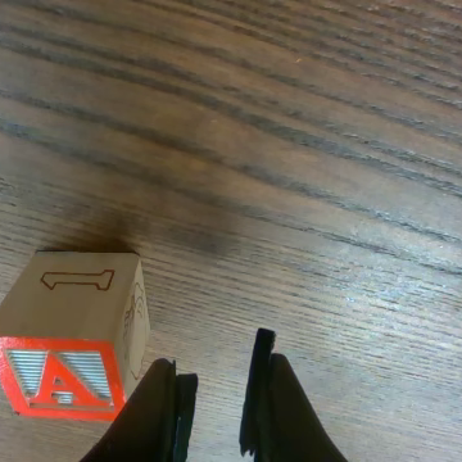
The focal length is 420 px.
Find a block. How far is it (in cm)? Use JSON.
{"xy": [66, 333], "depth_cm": 8.9}
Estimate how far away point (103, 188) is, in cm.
10.0
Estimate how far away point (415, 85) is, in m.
0.08
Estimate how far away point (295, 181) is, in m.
0.10
